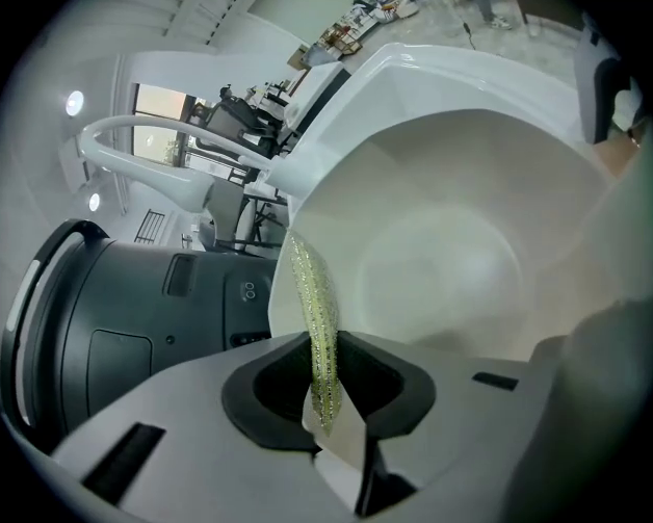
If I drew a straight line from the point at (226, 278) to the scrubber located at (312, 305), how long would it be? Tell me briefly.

About 327 millimetres.

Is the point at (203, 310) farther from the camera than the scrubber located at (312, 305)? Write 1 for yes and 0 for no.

1

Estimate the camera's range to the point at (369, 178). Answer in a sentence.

The camera is 172 millimetres from the point at (369, 178).

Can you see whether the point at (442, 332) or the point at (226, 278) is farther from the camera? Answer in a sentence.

The point at (226, 278) is deeper.

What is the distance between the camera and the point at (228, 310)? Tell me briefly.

292 millimetres.

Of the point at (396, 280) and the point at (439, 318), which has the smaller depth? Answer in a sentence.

That's the point at (439, 318).

